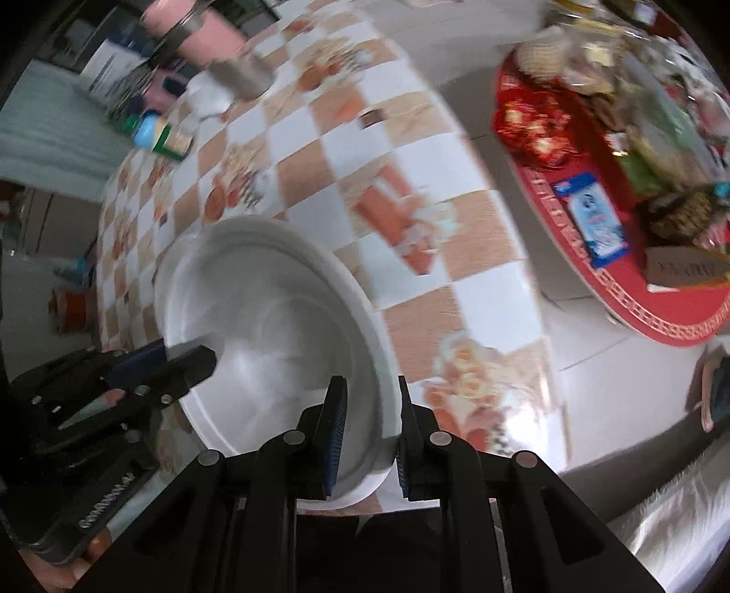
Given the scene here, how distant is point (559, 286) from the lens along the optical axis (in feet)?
1.914

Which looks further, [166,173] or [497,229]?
[166,173]

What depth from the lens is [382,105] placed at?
224 millimetres

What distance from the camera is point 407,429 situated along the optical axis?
0.082m

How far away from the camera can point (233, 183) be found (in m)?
0.287

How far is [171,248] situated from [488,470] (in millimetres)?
336

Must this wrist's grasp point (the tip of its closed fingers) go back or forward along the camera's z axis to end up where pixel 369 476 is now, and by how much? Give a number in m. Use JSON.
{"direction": "back", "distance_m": 0.032}

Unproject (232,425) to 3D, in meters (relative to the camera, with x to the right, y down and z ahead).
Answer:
(-0.080, 0.067, 0.144)

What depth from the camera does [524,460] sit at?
2.48 inches

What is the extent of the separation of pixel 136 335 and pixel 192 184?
0.872 feet

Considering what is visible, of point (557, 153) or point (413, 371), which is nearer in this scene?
point (413, 371)

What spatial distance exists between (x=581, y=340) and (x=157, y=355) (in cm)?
84.3

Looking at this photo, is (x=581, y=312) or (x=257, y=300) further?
(x=581, y=312)

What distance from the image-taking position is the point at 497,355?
0.198m

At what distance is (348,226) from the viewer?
0.239 metres

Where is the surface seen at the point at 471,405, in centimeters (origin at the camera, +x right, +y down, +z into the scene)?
(8.2, 7.4, 20.4)

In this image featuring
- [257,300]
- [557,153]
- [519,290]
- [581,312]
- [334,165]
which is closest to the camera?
[257,300]

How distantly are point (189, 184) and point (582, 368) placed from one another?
97.5 cm

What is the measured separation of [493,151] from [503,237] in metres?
0.651

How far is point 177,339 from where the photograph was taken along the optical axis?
4.95 inches

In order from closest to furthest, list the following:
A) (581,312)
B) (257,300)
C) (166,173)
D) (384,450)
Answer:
(384,450) < (257,300) < (166,173) < (581,312)

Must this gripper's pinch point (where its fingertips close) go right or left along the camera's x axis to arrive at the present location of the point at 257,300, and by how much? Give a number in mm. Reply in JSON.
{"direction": "left", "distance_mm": 59}

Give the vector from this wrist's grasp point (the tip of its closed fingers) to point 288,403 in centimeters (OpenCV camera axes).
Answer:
(-4.7, 1.7, 2.3)

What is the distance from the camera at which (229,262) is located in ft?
0.399

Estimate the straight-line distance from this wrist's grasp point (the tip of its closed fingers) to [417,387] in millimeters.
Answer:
102

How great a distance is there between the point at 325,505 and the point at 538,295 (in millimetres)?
209

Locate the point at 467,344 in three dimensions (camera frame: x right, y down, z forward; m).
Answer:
(0.076, 0.025, 0.205)
